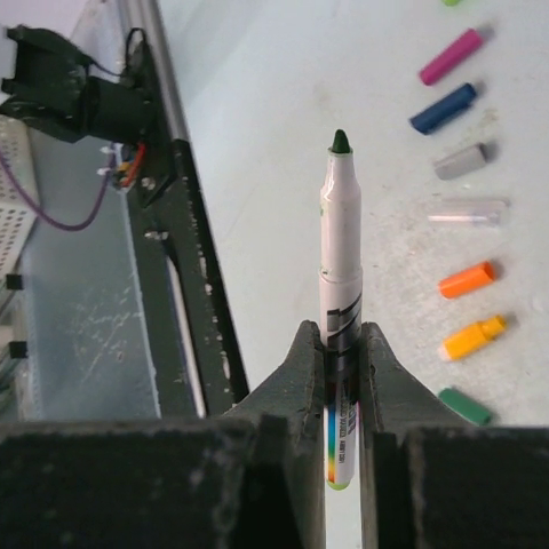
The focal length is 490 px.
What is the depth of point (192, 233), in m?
0.48
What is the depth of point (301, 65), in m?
0.39
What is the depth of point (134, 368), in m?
0.54
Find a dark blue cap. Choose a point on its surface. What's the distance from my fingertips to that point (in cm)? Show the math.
Where the fingertips would meet: at (343, 334), depth ≈ 14.9 cm
Dark blue cap: at (454, 103), depth ≈ 28.6 cm
Ahead = object depth - fingertip depth = 28.6 - 14.9 = 13.7 cm
Right of the fingertips ≈ 6.4 cm
Down from the fingertips ≈ -11.8 cm
Total distance = sqrt(ahead^2 + right^2 + down^2) = sqrt(13.7^2 + 6.4^2 + (-11.8)^2) = 19.2 cm
